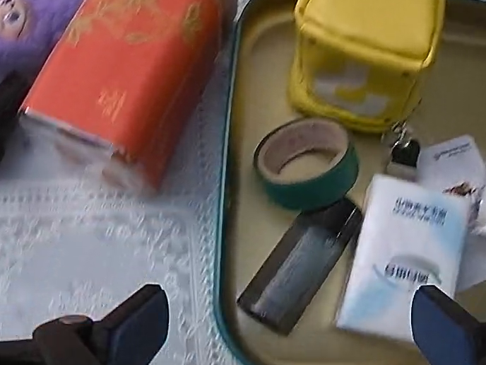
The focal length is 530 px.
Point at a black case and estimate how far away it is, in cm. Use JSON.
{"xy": [301, 264], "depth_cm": 23.6}
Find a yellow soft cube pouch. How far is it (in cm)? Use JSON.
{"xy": [371, 42], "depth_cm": 22.1}
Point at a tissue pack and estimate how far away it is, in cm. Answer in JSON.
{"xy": [407, 261], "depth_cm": 23.6}
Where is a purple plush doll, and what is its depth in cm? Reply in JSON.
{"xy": [22, 27], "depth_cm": 24.8}
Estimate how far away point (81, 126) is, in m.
0.204
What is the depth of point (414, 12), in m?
0.225
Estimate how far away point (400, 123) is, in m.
0.271
